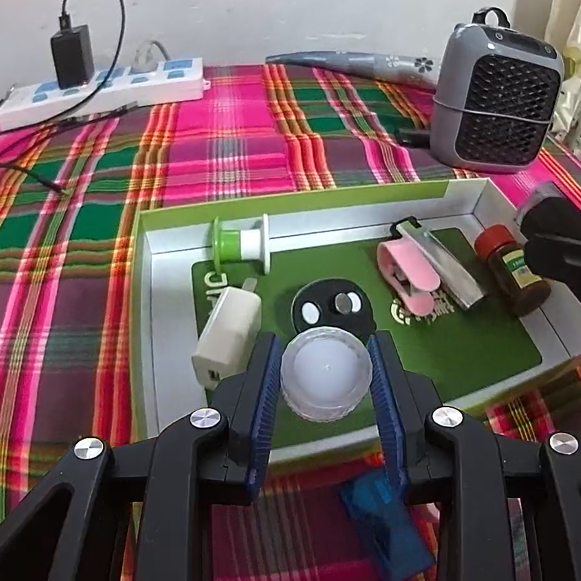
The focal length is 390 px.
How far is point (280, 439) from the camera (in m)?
0.156
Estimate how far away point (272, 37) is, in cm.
55.5
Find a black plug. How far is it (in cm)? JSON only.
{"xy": [70, 45], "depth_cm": 31.0}
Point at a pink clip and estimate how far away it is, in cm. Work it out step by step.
Location: (401, 259)
Endpoints: (385, 241), (434, 307)
Apparent size = sqrt((434 - 385)**2 + (307 - 241)**2) = 82 px
Physical size ~ 4.6 cm
Depth = focal length * physical size / apparent size = 390 * 4.6 / 82 = 21.9 cm
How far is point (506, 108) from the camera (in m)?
0.282
